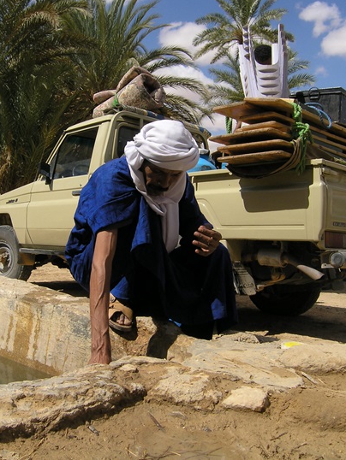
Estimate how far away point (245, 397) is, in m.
1.960
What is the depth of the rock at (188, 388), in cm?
202.7
